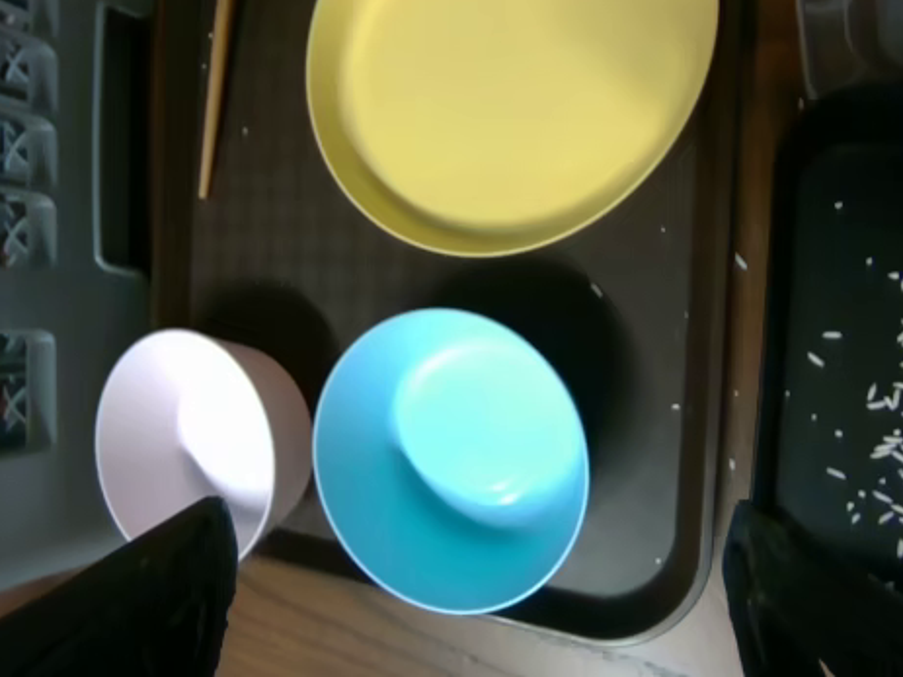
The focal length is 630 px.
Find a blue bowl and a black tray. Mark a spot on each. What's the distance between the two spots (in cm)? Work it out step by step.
Blue bowl: pixel (449, 439), depth ≈ 29.7 cm
Black tray: pixel (303, 276), depth ≈ 33.2 cm
Offset across the image ≈ 11.1 cm
Depth offset = 33.2 − 29.7 = 3.5 cm
Distance = √(offset across the image² + depth offset²) = √(11.1² + 3.5²) = 11.6 cm
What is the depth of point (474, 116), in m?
0.292
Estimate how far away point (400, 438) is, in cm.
30.2
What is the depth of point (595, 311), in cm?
27.3
